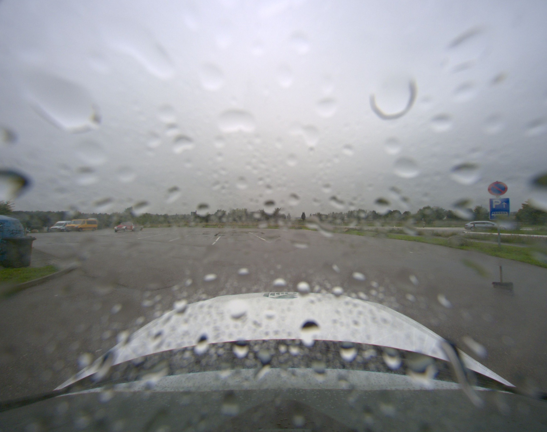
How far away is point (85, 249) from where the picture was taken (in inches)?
443

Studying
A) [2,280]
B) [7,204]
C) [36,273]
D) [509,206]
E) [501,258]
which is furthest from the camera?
[7,204]

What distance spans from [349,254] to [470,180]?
635 centimetres

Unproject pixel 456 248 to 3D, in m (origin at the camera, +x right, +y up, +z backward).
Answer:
(8.06, -1.49, -9.21)

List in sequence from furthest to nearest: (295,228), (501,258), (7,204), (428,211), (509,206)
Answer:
(428,211) > (295,228) > (7,204) > (509,206) > (501,258)

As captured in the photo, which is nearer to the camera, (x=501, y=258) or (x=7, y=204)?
(x=501, y=258)

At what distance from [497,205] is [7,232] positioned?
716 inches

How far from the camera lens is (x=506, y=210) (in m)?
8.42

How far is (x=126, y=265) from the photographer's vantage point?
710cm

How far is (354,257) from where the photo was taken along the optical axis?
784cm

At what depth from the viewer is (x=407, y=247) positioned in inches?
385

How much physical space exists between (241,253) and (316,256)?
3363 mm

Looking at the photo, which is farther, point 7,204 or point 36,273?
point 7,204

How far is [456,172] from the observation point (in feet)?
30.4

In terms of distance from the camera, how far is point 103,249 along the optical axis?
10996 millimetres

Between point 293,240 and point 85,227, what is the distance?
4404 cm

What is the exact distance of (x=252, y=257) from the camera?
8.17m

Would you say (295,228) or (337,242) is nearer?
(337,242)

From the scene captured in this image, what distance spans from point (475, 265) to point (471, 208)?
4462 mm

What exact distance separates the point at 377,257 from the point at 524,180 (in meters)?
6.66

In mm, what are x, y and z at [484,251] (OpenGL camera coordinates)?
(8446, -1459, -8328)

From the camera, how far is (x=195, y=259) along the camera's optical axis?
792 cm

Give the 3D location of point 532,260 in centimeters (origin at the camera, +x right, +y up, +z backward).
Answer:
(802, -141, -642)
